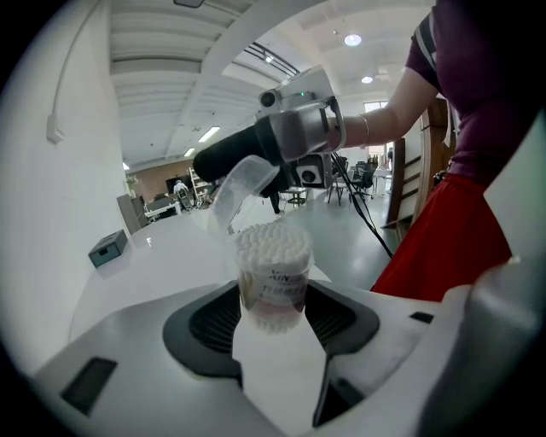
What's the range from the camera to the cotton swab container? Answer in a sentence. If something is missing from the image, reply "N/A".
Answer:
It's about 7.8 centimeters away.
